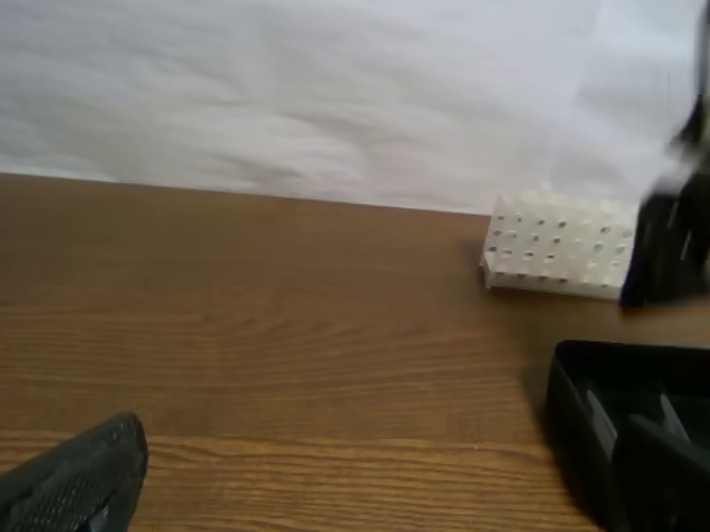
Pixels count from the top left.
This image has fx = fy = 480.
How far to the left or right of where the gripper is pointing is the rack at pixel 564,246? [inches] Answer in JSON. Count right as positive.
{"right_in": 6.9}
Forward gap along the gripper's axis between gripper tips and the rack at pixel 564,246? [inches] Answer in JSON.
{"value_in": 14.5}
